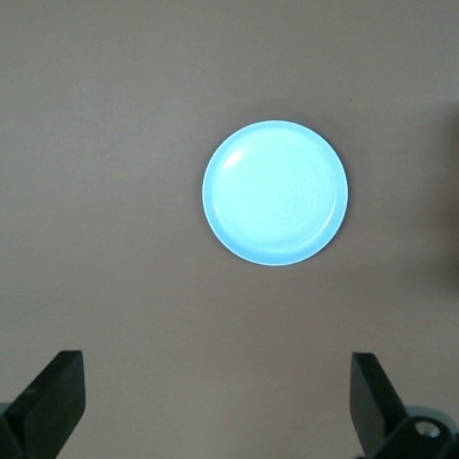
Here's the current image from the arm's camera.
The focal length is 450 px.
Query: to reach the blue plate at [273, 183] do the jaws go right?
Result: yes
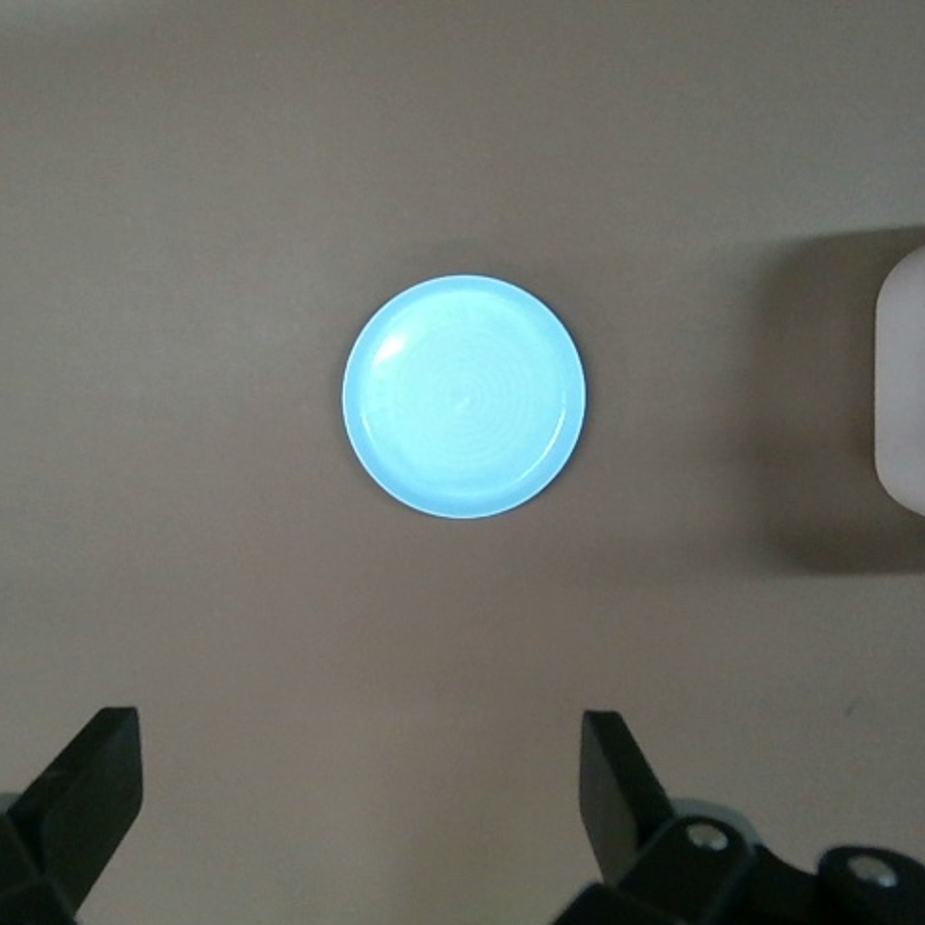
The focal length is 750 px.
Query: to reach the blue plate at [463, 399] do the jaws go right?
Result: yes
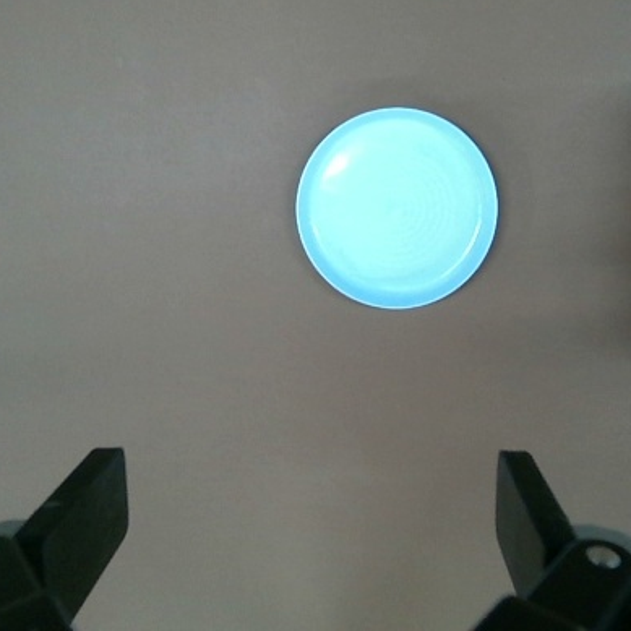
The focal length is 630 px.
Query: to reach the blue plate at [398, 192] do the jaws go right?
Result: yes
